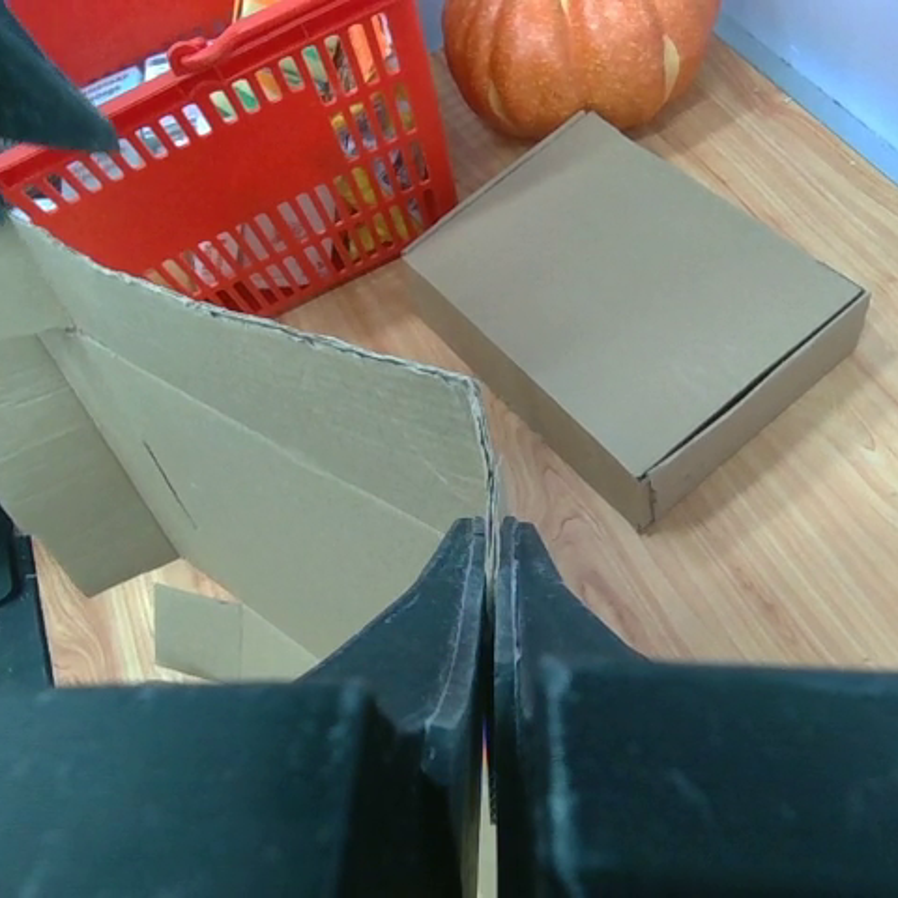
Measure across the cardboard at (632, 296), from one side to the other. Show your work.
Real size: about 19.9 cm
Edges: (516, 413), (726, 203)
Apparent size = sqrt((726 - 516)^2 + (413 - 203)^2) = 297 px
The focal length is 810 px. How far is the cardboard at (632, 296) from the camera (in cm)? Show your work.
Depth = focal length * real size / apparent size = 810 * 19.9 / 297 = 54.3 cm
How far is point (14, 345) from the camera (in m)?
0.323
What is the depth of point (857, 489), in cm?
48.8
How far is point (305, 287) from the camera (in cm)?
65.4
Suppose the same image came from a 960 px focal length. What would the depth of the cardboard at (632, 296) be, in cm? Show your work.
Depth = focal length * real size / apparent size = 960 * 19.9 / 297 = 64.3 cm
